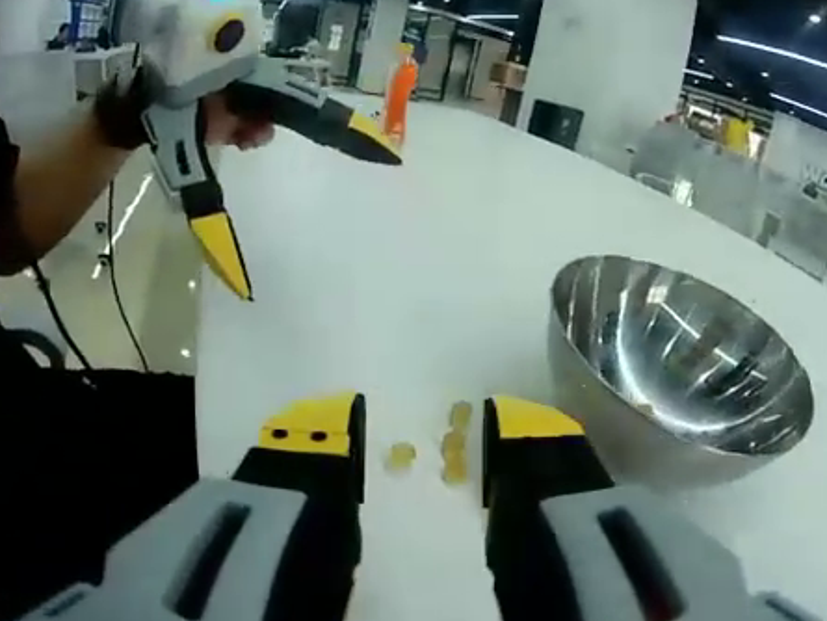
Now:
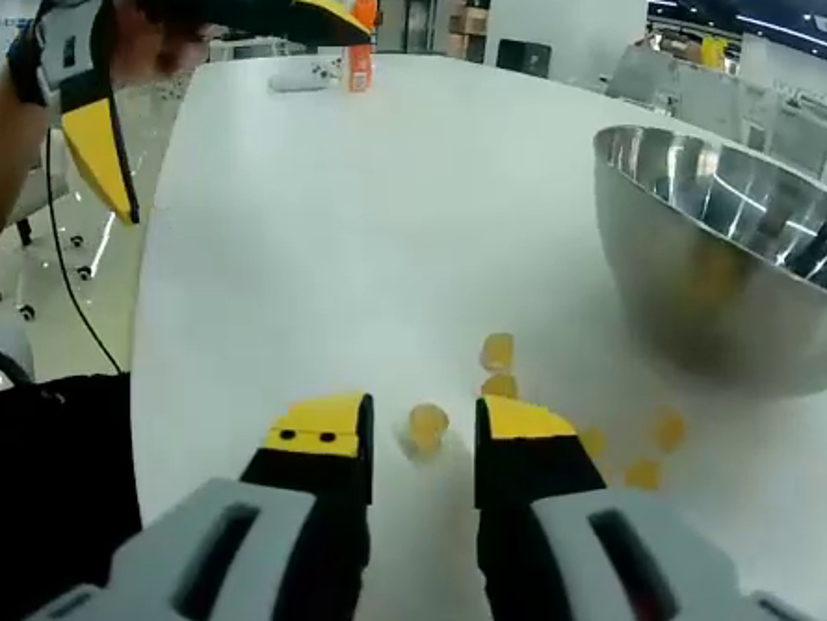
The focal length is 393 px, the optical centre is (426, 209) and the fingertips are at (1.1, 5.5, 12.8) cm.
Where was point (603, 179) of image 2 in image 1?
[550, 311]
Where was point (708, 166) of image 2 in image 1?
[658, 295]
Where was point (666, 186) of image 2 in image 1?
[617, 312]
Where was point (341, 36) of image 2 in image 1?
[383, 156]
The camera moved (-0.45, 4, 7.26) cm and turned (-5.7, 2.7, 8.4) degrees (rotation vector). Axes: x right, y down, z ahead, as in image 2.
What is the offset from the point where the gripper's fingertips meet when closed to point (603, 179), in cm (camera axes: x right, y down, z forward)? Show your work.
Same point in image 1: (550, 311)
Lens distortion: too large to triangulate
Depth by eye ≈ 15.1 cm
Right of the camera ≈ 7.3 cm
Down from the camera ≈ -1.3 cm
From the fingertips = (right, down, depth) − fingertips = (7.3, -1.3, 15.1) − (1.1, 5.5, 12.8) = (6.2, -6.8, 2.3) cm
Between the fingers? no
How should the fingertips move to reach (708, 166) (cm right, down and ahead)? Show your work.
Same point in image 1: (658, 295)
Lens distortion: too large to triangulate
Depth by eye ≈ 19.9 cm
Right of the camera ≈ 17.7 cm
Down from the camera ≈ -2.7 cm
From the fingertips = (right, down, depth) − fingertips = (17.7, -2.7, 19.9) − (1.1, 5.5, 12.8) = (16.6, -8.2, 7.1) cm
Between the fingers? no
